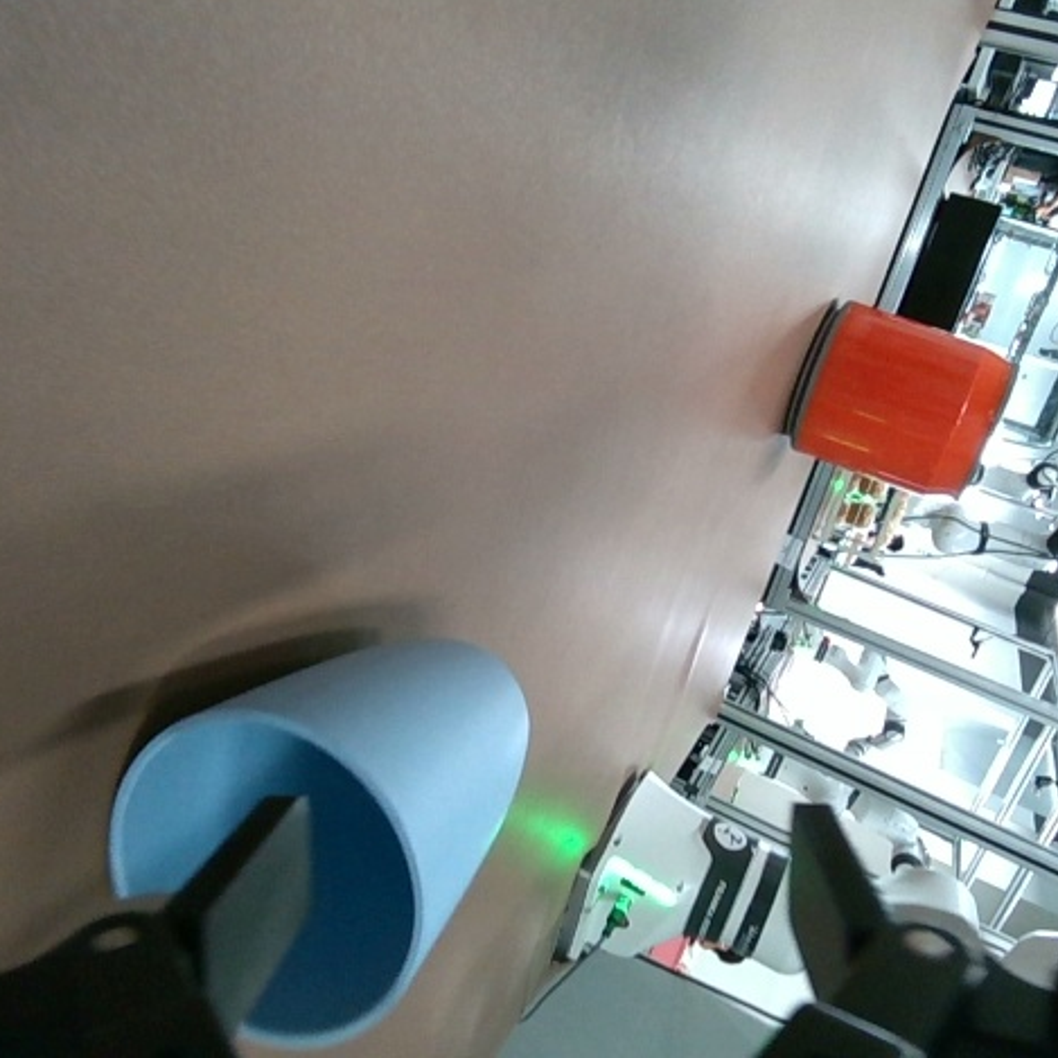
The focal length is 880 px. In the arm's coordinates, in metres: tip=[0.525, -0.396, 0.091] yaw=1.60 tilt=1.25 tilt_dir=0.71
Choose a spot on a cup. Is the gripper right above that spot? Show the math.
Cup: pixel (339, 842)
Going straight down, the gripper lands at: (158, 648)
Gap right in the image ≈ -0.005 m (as if seen from straight overhead; perspective puts the point's pixel right of the landing spot)
Gap up in the image ≈ -0.072 m
Image right, in the arm's axes = (cos(yaw), sin(yaw)) = (cos(1.60), sin(1.60)) = (-0.029, 1.000)
Image up, in the arm's axes = (-sin(yaw), cos(yaw)) = (-1.000, -0.029)
Move = gap right · image right + gap up · image up = -0.005 · (-0.029, 1.000) + (-0.072) · (-1.000, -0.029) = (0.072, -0.003) m
Goal = tip + move = (0.525, -0.396) + (0.072, -0.003) = (0.597, -0.399) m
Length of the move = √(0.072² + (-0.003)²) = 0.072 m
Lined up (within 0.02 m)? 0.072 ≥ 0.02, so no
